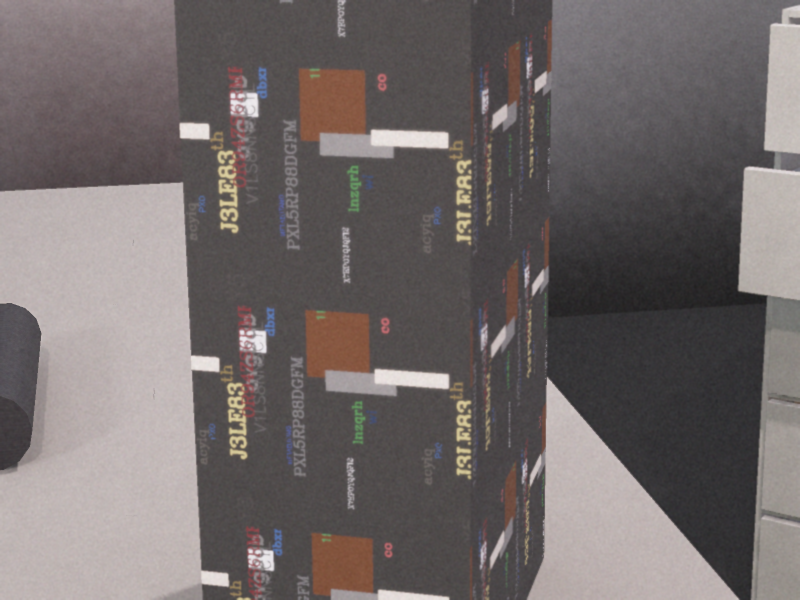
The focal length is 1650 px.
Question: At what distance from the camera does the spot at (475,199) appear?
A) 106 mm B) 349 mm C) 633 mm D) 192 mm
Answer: B

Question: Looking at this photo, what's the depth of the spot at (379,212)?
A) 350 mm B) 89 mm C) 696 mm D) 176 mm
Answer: A

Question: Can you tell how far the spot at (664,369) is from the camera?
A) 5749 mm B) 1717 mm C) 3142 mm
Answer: C

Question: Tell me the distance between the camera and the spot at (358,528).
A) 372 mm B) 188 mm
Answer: A

